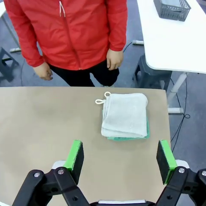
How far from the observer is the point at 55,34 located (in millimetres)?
551

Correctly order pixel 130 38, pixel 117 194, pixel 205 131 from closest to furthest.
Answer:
pixel 117 194
pixel 205 131
pixel 130 38

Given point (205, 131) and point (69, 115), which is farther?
point (205, 131)

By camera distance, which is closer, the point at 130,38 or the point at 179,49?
the point at 179,49

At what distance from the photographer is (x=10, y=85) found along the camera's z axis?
189.2cm

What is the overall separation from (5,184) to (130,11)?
283.0 cm

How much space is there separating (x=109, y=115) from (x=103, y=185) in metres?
0.272

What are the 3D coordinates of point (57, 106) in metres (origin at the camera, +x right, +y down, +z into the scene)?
(-0.208, 0.018, 0.686)

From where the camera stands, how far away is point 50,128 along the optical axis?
0.645m

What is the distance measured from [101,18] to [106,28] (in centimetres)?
8.1

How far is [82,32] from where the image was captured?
1.823 feet

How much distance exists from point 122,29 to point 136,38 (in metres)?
1.621

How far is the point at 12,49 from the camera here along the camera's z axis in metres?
2.163

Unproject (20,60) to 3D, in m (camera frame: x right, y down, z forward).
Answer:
(-1.265, -0.649, 2.073)

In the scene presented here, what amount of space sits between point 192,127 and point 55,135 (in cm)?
144.5

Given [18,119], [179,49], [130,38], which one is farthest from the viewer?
[130,38]

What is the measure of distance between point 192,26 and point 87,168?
1130 millimetres

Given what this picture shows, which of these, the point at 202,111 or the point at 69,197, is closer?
the point at 69,197

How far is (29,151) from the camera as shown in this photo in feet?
1.991

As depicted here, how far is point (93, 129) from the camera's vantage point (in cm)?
63.0

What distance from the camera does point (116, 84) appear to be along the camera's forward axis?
1752mm

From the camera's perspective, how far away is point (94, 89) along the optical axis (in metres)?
0.708

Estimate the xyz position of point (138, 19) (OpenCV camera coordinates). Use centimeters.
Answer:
(56.0, -137.0, 223.3)
